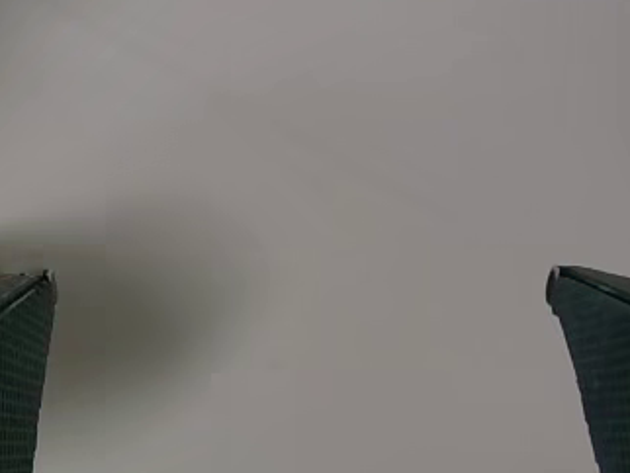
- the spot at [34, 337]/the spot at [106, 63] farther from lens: spot at [106, 63]
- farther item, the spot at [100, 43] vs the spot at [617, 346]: spot at [100, 43]
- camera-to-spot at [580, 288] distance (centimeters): 9.9
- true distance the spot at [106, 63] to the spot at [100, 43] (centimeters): 1.4
